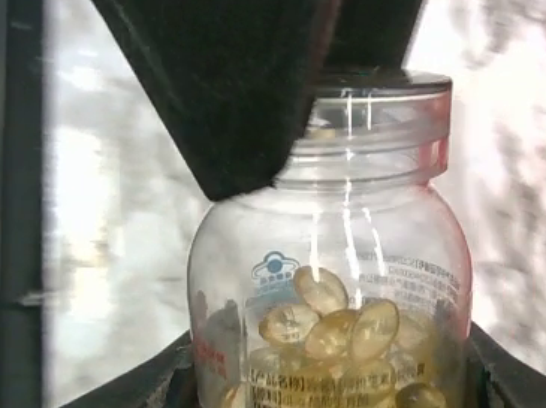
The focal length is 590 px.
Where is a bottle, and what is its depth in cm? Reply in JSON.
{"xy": [331, 277], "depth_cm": 8.4}
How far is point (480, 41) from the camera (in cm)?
42.0
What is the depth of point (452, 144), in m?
0.402
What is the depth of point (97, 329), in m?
0.339
